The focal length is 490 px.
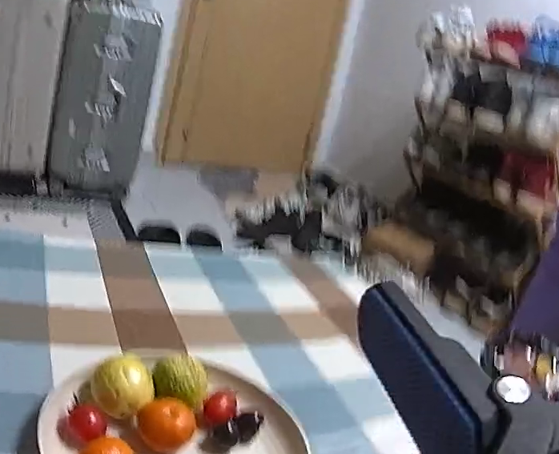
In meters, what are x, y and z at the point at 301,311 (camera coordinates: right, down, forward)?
(0.030, 0.105, 0.609)

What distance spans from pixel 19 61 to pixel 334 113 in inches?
70.64

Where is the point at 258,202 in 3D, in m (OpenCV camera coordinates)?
(-0.098, -0.111, 2.272)

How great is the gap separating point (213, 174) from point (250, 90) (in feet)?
1.553

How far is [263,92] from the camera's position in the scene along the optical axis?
8.284ft

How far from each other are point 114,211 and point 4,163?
0.448m

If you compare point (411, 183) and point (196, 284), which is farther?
point (411, 183)

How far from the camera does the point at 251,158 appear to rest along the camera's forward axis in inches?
105.36

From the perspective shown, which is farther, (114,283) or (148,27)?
(148,27)

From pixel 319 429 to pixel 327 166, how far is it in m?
2.482

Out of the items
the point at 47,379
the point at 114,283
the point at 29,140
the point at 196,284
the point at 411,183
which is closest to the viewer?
the point at 47,379

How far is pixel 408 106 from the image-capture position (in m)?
2.295

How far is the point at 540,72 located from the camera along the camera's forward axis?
1.395 metres

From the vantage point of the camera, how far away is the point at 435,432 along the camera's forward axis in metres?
0.086

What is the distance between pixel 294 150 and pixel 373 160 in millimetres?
505

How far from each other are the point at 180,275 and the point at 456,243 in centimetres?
135.1

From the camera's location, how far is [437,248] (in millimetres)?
1792

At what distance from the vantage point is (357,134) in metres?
2.629

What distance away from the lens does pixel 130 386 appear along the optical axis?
1.131 feet

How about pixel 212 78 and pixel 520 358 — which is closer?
pixel 520 358

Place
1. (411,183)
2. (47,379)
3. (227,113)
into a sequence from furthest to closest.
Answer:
(227,113) > (411,183) > (47,379)

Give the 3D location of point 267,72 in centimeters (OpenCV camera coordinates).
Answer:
(-4.6, -79.7, 248.2)

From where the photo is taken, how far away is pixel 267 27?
2369 mm
